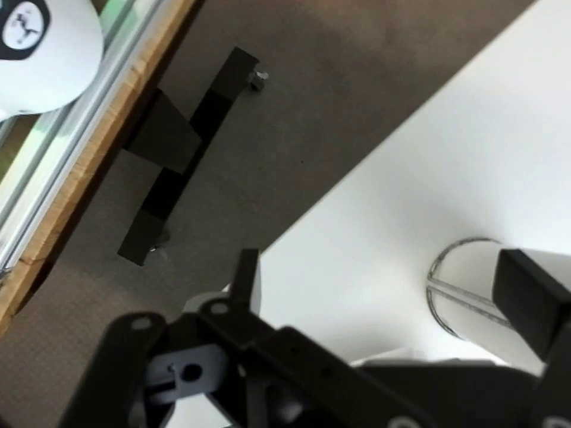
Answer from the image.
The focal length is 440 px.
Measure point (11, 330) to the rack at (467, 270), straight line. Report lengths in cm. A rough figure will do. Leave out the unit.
129

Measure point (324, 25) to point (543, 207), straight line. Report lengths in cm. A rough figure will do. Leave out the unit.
96

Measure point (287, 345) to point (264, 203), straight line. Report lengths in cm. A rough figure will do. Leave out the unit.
119

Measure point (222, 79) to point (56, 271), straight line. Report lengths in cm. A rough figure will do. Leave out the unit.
72

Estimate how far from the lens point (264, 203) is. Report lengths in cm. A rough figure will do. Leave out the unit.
128

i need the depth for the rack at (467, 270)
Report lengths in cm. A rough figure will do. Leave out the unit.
45

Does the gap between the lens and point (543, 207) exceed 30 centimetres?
Yes.

